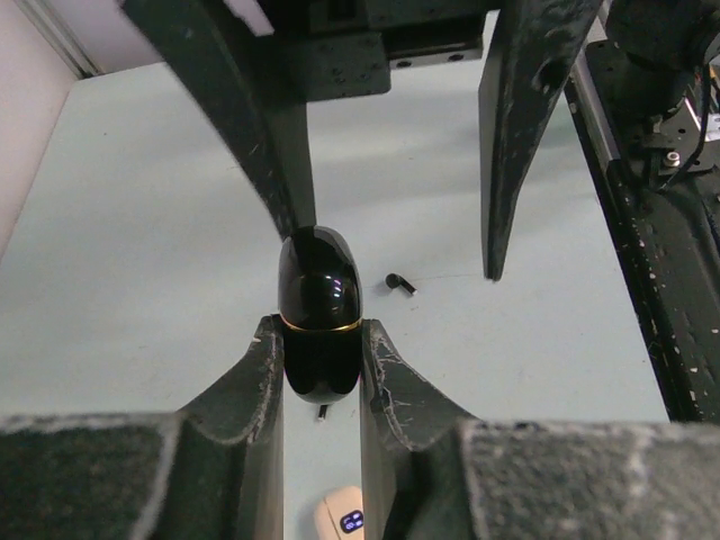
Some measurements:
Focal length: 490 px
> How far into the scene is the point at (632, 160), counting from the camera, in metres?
0.479 metres
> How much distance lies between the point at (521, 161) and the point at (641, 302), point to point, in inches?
13.4 inches
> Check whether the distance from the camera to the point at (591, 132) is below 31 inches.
yes
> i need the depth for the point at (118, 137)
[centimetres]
67.1 centimetres
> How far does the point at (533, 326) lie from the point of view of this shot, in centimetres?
42.7 centimetres
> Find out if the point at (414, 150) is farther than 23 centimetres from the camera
yes
